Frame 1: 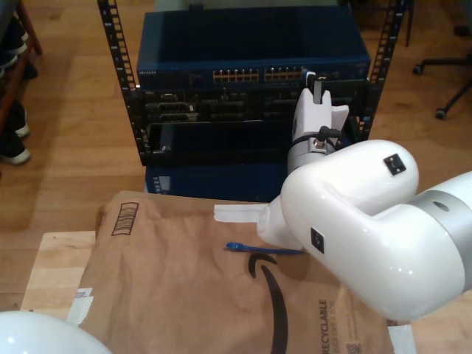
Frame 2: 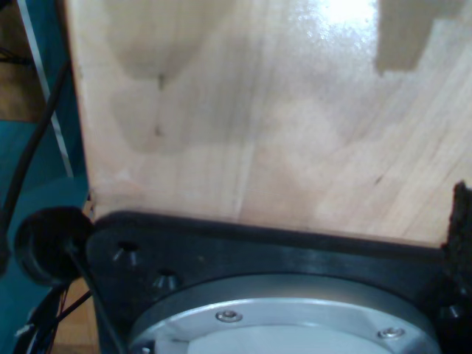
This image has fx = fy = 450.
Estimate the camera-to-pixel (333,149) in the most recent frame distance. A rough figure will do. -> 11 cm
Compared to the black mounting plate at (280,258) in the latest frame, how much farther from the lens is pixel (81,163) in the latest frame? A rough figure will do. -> 86 cm
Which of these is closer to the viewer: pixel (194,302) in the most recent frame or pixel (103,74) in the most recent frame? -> pixel (103,74) in the most recent frame
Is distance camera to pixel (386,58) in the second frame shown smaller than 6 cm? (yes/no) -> no
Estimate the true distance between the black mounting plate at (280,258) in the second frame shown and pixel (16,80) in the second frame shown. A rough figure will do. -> 92 cm
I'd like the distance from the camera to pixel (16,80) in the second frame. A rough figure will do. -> 91 cm
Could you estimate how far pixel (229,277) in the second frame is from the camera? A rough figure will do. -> 14 cm
